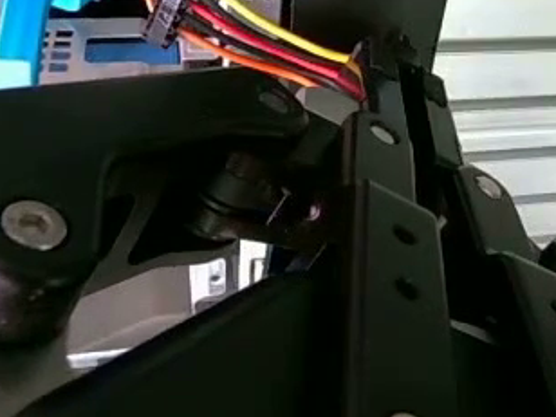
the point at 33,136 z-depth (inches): 3.3
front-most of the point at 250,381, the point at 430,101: point at 250,381
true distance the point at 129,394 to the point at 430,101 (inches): 4.0
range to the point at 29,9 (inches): 5.3
